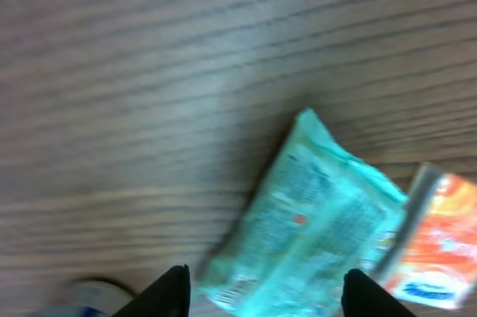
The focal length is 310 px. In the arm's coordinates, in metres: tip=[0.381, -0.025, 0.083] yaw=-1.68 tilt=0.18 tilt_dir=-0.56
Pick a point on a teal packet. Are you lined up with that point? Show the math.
Teal packet: at (323, 218)
Going straight down, the gripper lands at: (259, 202)
Offset right in the picture ≈ 0.032 m
Offset up in the picture ≈ -0.007 m
Picture right, in the arm's axes = (cos(yaw), sin(yaw)) = (cos(-1.68), sin(-1.68)) = (-0.109, -0.994)
Picture up, in the arm's axes = (-sin(yaw), cos(yaw)) = (0.994, -0.109)
Move = offset right * picture right + offset up * picture up = 0.032 * (-0.109, -0.994) + (-0.007) * (0.994, -0.109) = (-0.010, -0.031) m
Target = tip + move = (0.381, -0.025) + (-0.010, -0.031) = (0.371, -0.056) m
Distance to move = sqrt((-0.010)^2 + (-0.031)^2) = 0.033 m
Lined up (within 0.02 m)? 0.033 >= 0.02, so no
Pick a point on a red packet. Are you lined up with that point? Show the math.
Red packet: at (467, 218)
Going straight down, the gripper lands at: (259, 202)
Offset right in the picture ≈ 0.109 m
Offset up in the picture ≈ -0.008 m
Picture right, in the arm's axes = (cos(yaw), sin(yaw)) = (cos(-1.68), sin(-1.68)) = (-0.109, -0.994)
Picture up, in the arm's axes = (-sin(yaw), cos(yaw)) = (0.994, -0.109)
Move = offset right * picture right + offset up * picture up = 0.109 * (-0.109, -0.994) + (-0.008) * (0.994, -0.109) = (-0.020, -0.107) m
Target = tip + move = (0.381, -0.025) + (-0.020, -0.107) = (0.361, -0.132) m
Distance to move = sqrt((-0.020)^2 + (-0.107)^2) = 0.109 m
Lined up (within 0.02 m)? 0.109 >= 0.02, so no
